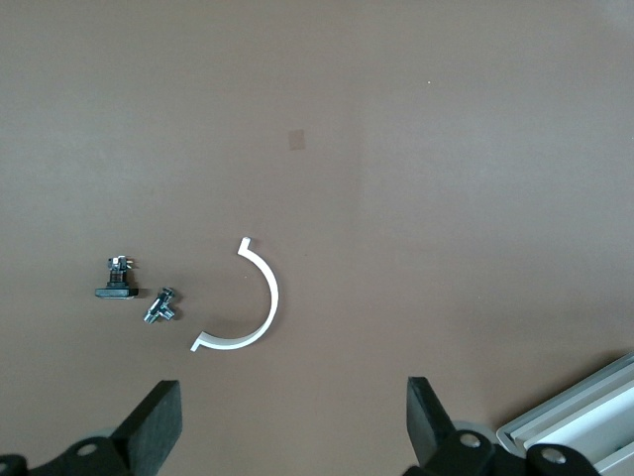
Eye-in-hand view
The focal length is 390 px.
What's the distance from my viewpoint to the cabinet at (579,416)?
That's 525 mm.
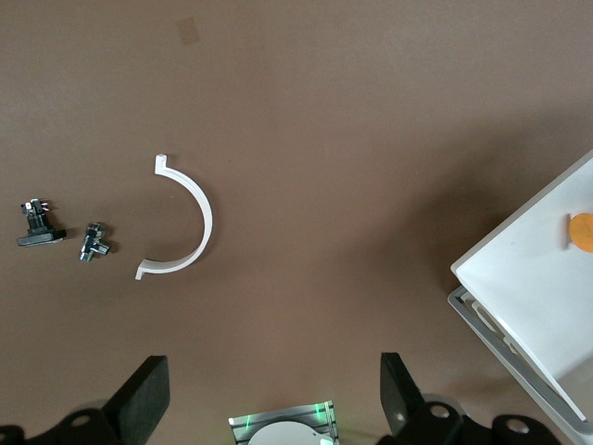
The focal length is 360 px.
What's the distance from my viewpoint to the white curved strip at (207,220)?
That's 528 mm.
